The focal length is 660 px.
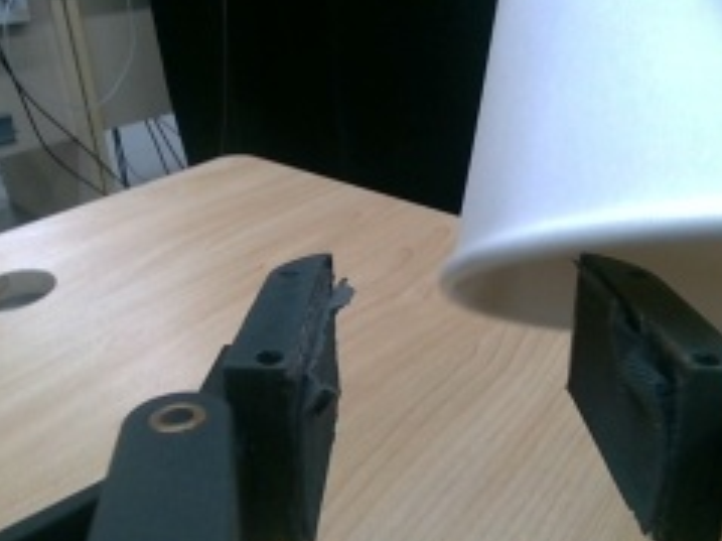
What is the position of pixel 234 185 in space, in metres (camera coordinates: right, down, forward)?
(-0.102, -0.068, 0.534)

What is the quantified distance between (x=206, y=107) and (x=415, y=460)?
1.28 metres

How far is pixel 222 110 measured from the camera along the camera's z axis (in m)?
1.43

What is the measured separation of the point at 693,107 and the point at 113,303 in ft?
1.16

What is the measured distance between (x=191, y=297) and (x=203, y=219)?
0.11 m

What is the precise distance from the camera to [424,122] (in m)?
1.32

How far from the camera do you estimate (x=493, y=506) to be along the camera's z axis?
24.5cm

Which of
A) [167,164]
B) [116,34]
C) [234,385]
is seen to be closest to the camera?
[234,385]

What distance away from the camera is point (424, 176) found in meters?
1.39

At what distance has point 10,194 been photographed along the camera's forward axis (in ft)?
6.54

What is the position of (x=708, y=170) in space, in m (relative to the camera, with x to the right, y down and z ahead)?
(0.042, -0.012, 0.077)

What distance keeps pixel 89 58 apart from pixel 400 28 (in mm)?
720

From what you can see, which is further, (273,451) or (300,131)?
(300,131)

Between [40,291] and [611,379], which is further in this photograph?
[40,291]

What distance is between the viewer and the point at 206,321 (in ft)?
1.19

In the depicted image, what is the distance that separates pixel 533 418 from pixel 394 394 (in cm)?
6.4

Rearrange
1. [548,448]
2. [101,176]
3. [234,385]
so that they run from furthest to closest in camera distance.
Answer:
[101,176], [548,448], [234,385]

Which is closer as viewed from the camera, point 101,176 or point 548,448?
point 548,448

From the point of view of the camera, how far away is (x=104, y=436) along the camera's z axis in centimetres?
28.5

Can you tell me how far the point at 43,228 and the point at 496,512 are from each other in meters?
0.38

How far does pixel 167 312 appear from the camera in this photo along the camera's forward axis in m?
0.37

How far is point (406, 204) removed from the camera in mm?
497

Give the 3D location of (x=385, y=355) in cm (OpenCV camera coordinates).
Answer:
(1.3, 4.3, 33.1)
